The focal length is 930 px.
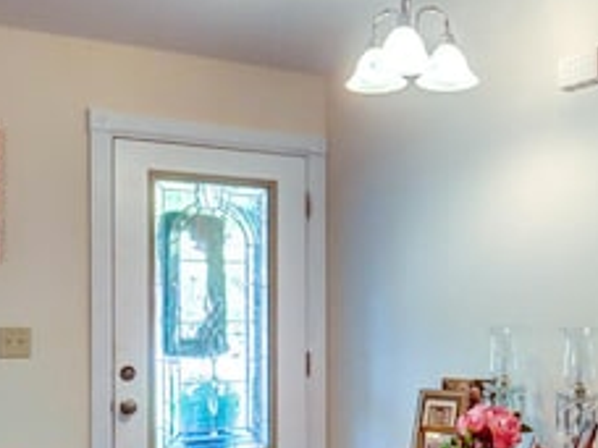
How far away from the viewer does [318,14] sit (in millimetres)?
3705

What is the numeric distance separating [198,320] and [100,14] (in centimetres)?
126

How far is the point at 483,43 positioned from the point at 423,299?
988 millimetres

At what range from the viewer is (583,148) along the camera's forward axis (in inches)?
111

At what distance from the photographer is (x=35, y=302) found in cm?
358

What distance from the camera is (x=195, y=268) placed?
3.88m

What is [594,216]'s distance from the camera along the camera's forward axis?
277 centimetres

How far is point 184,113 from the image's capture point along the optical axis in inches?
154

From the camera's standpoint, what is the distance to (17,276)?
11.7 ft

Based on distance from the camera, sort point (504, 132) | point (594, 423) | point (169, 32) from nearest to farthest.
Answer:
1. point (594, 423)
2. point (504, 132)
3. point (169, 32)

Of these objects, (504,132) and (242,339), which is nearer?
(504,132)

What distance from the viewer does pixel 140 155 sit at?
3804mm

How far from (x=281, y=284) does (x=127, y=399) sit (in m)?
0.82

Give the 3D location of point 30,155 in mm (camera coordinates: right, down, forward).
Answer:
(-1012, -253, 3617)

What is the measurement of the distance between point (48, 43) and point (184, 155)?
673 millimetres

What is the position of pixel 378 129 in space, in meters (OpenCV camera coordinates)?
(0.34, -0.39, 3.87)

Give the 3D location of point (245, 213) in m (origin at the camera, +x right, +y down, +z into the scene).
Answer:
(-0.22, -0.04, 4.01)

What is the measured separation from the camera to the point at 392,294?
374cm

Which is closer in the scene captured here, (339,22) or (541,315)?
(541,315)

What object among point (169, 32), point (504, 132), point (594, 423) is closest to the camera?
point (594, 423)

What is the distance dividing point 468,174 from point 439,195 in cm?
19

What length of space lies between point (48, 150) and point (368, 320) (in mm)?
1447

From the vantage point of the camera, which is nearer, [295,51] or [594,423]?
[594,423]
